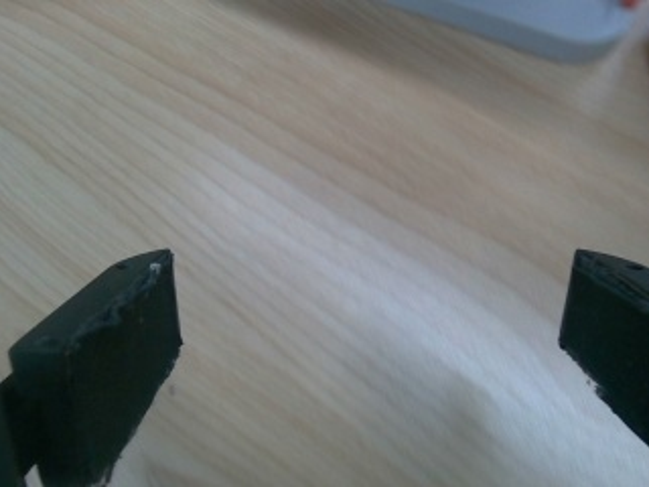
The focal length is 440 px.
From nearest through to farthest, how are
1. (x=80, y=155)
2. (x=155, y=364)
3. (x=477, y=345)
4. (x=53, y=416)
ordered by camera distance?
(x=53, y=416) < (x=155, y=364) < (x=477, y=345) < (x=80, y=155)

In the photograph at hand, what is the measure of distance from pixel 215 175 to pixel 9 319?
9.9cm

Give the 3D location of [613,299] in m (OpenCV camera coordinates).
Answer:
(0.052, 0.010, 0.079)

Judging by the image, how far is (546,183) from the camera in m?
0.17

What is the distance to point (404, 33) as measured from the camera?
8.64 inches

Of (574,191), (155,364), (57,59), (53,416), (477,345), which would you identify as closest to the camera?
(53,416)

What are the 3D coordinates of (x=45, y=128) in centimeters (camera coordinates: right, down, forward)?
(-13.6, -5.6, 21.5)

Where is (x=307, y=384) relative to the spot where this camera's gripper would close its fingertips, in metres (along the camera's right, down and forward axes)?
(-0.016, 0.042, 0.039)

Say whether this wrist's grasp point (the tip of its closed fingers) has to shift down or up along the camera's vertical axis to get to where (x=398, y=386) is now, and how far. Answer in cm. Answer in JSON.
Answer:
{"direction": "down", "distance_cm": 4.2}

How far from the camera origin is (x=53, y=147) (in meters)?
0.21

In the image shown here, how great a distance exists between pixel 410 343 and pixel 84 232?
14.2cm

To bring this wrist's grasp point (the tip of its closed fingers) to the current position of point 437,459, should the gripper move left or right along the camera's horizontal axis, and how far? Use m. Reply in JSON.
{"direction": "right", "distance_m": 0.025}

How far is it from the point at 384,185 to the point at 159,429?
12.3 cm

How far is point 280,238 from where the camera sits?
176 mm

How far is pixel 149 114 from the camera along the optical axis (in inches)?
8.36

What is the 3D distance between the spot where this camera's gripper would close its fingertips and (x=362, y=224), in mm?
65

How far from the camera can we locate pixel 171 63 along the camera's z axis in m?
0.23

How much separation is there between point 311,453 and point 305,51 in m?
0.18

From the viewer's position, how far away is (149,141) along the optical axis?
20.5cm

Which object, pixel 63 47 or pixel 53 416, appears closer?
pixel 53 416

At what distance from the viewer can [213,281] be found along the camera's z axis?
0.17 metres

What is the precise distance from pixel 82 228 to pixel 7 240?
0.110 ft

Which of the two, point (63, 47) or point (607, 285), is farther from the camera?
point (63, 47)

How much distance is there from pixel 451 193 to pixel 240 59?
0.417 ft

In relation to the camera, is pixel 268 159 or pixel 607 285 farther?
pixel 268 159

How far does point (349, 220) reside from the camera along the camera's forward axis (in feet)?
0.58

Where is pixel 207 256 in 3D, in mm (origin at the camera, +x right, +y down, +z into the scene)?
(-46, 5, 176)
